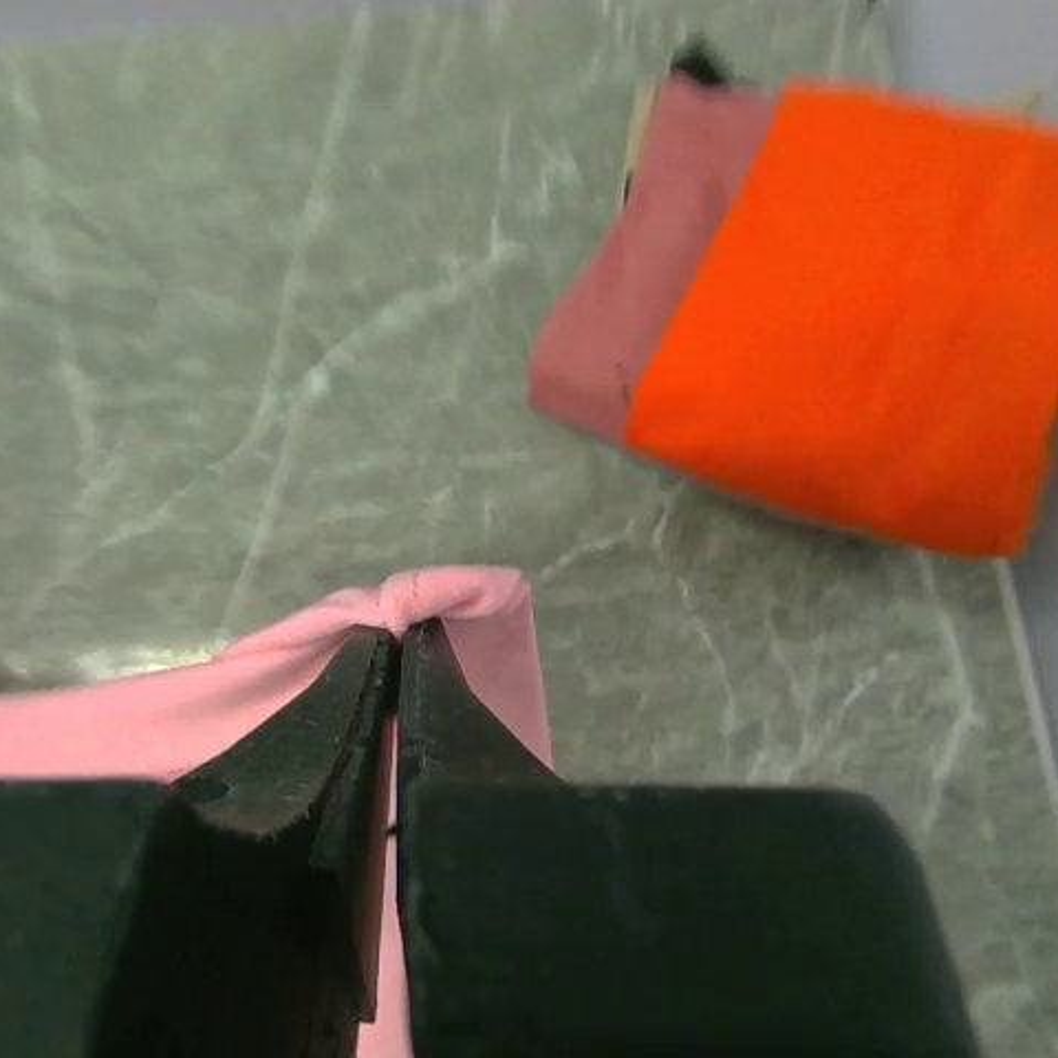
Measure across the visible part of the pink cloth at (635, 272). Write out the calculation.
Actual span ≈ 19.2 cm
Edges: (566, 420), (722, 89)
Apparent span = √((722 - 566)² + (420 - 89)²) = 366 px
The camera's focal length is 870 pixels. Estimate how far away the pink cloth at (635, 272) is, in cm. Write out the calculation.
Depth = focal length × actual span / apparent span = 870 × 19.2 / 366 = 45.6 cm
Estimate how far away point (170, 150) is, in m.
0.559
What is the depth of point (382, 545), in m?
0.486
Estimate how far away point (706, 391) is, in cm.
39.1
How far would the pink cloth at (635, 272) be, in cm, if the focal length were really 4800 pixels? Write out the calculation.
Depth = focal length × actual span / apparent span = 4800 × 19.2 / 366 = 251.8 cm
